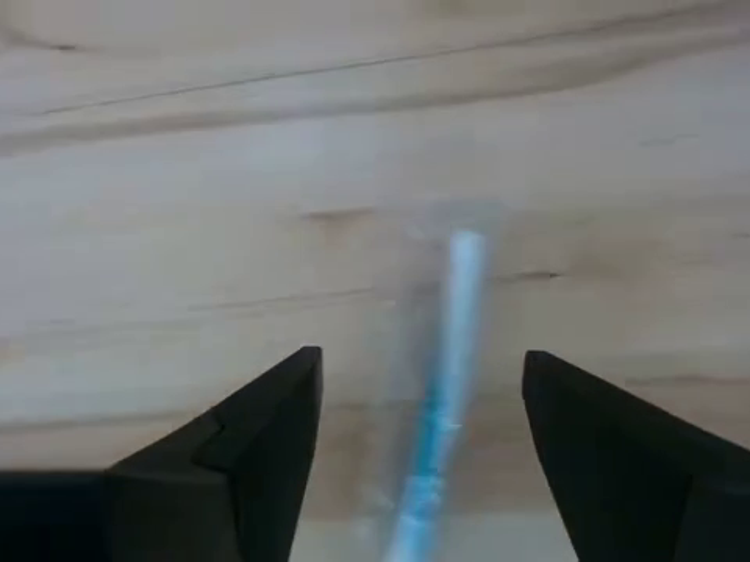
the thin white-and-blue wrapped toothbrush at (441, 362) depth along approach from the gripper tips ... 0.025 meters
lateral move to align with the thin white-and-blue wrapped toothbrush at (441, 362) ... 0.007 meters to the right
